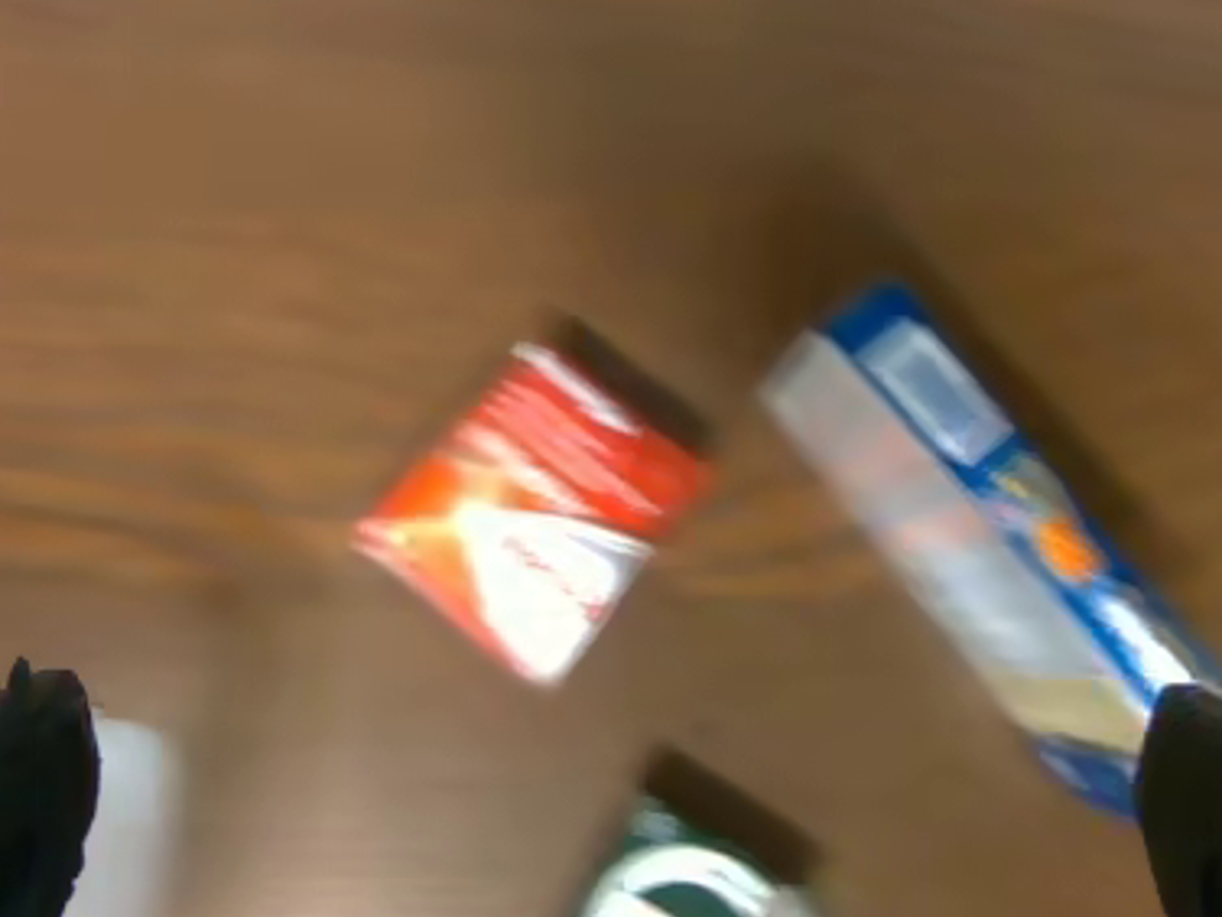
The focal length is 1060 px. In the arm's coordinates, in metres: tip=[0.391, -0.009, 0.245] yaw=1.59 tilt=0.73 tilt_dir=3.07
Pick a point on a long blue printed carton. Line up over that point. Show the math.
Long blue printed carton: at (983, 551)
Going straight down, the gripper lands at: (553, 715)
Gap right in the image: about 0.111 m
Gap up in the image: about 0.044 m
Image right, in the arm's axes = (cos(yaw), sin(yaw)) = (cos(1.59), sin(1.59)) = (-0.019, 1.000)
Image up, in the arm's axes = (-sin(yaw), cos(yaw)) = (-1.000, -0.019)
Move = gap right * image right + gap up * image up = 0.111 * (-0.019, 1.000) + 0.044 * (-1.000, -0.019) = (-0.046, 0.110) m
New position = tip + move = (0.391, -0.009) + (-0.046, 0.110) = (0.345, 0.101) m
Distance to move = sqrt((-0.046)^2 + 0.110^2) = 0.119 m
Lined up before moving (within 0.02 m)? 0.119 >= 0.02, so no
